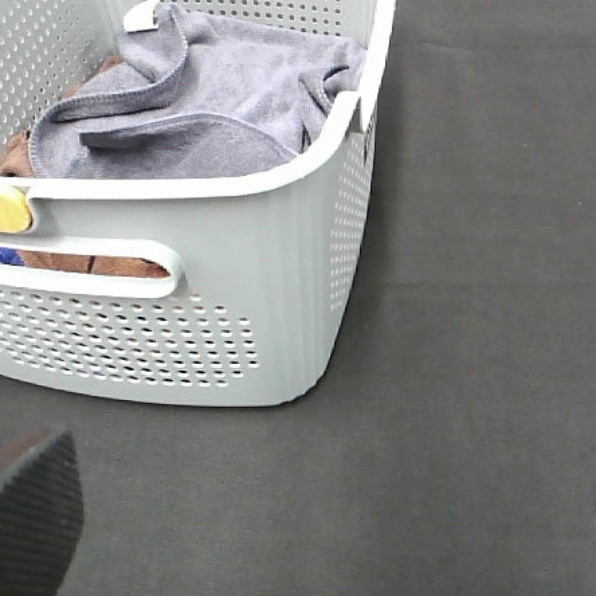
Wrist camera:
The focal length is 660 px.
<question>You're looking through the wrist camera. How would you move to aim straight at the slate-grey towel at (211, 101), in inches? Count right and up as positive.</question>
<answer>[-3.5, 1.1]</answer>
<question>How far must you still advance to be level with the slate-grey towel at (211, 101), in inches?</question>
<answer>16.8</answer>
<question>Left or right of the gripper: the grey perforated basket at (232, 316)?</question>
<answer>left</answer>
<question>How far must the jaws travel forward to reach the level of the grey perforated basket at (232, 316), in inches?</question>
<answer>8.0</answer>
